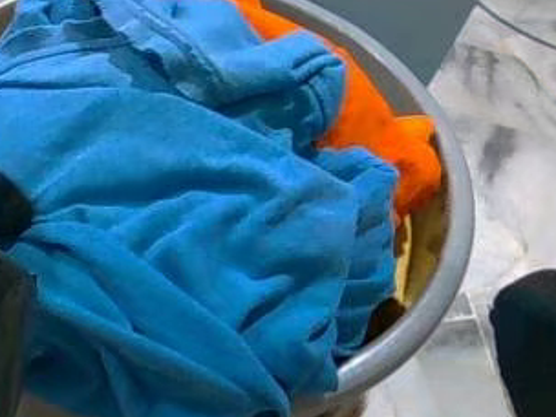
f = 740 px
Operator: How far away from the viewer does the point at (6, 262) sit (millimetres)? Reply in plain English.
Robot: The estimated depth of the point at (6, 262) from the camera is 92 millimetres.
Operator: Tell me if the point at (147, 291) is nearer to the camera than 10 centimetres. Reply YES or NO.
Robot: NO
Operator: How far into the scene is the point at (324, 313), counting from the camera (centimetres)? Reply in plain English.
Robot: In camera coordinates, the point at (324, 313) has a depth of 29.6 centimetres.
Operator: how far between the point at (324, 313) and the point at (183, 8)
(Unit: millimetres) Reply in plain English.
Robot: The distance from the point at (324, 313) to the point at (183, 8) is 153 millimetres.
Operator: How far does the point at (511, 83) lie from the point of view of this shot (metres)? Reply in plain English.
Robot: The point at (511, 83) has a depth from the camera of 1.483 metres.
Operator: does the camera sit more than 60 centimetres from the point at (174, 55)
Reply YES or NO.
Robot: NO
